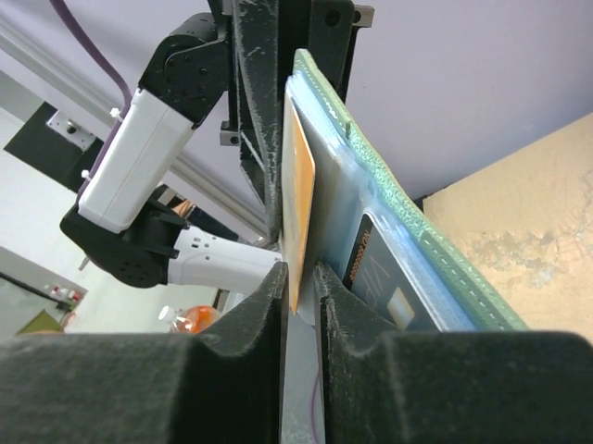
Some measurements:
The point at (40, 252) has a depth from the camera of 242 cm.
Of the point at (5, 249) and the point at (371, 259), the one farther from the camera is the point at (5, 249).
Measured from the camera, the point at (84, 160) is 111 cm away.
The point at (34, 375) lies at a distance from the point at (107, 302) of about 291 cm.
The point at (84, 160) lies at a distance from the point at (5, 249) of about 181 cm.
In the depth comparison of the point at (210, 87) and the point at (34, 375), the closer one is the point at (34, 375).
From where the picture was taken, the point at (107, 302) is about 255 cm away.
A straight line from the point at (371, 259) to the point at (40, 252) would be 292 cm long.
